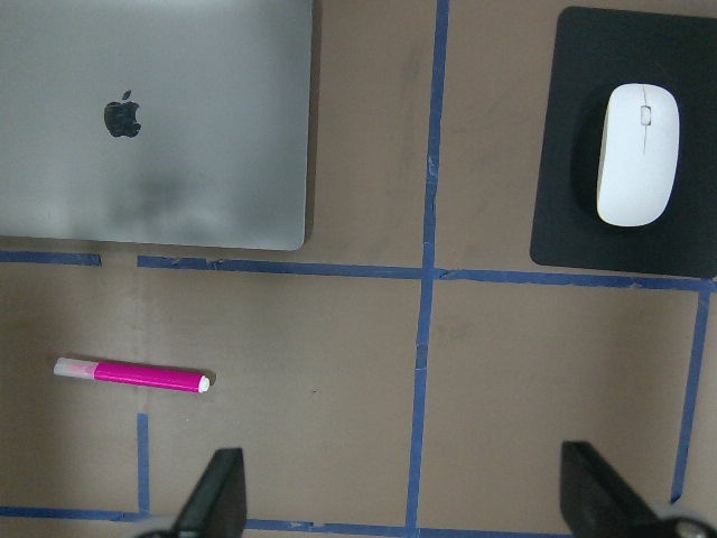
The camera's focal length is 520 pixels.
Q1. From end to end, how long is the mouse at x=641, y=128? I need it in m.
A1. approx. 0.111 m

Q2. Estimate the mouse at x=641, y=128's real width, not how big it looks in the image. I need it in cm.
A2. approx. 6.1 cm

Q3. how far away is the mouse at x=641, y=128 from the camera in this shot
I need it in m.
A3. approx. 0.402 m

